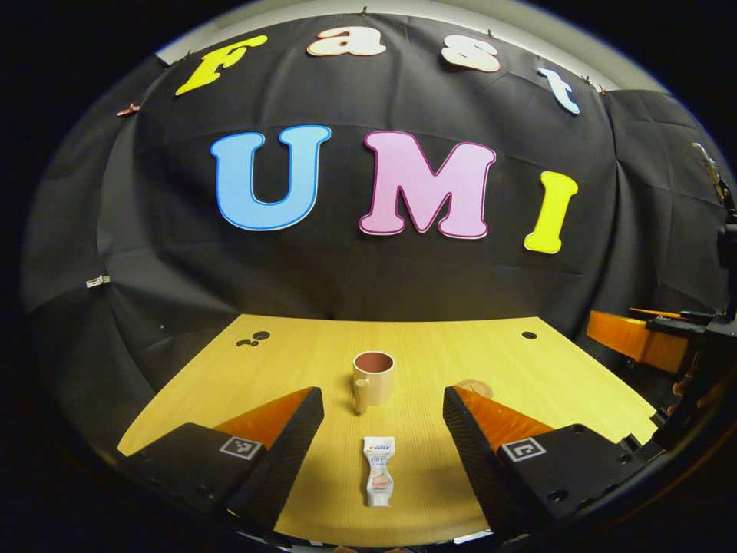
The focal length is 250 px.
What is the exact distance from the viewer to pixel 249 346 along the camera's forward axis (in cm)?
57.3

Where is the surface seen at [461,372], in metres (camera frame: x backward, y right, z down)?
(-0.501, 0.211, 0.251)

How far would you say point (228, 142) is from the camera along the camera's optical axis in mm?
502

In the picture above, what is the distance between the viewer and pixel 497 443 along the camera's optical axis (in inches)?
2.70

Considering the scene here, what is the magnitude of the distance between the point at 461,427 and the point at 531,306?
0.843m

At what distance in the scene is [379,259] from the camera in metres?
0.667

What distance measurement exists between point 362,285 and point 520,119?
762 mm

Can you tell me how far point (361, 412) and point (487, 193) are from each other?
66.4 centimetres

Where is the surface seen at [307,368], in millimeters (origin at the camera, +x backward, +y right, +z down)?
(-514, -142, 235)

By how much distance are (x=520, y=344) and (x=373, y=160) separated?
70.6 cm

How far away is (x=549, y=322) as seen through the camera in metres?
0.766

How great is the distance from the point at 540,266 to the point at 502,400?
1.736ft

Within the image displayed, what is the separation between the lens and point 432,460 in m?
0.269

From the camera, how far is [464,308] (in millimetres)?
740

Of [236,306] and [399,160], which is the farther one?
[236,306]

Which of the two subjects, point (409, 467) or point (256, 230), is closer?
point (409, 467)

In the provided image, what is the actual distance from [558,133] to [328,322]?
3.425 feet

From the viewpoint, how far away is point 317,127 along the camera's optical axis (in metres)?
0.509

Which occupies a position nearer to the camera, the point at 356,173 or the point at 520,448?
the point at 520,448

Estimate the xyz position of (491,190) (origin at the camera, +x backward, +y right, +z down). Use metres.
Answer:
(-0.580, 0.334, -0.272)

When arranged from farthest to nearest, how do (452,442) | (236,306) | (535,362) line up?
(236,306), (535,362), (452,442)

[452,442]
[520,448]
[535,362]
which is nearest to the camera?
[520,448]

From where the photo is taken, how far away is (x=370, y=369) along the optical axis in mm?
445
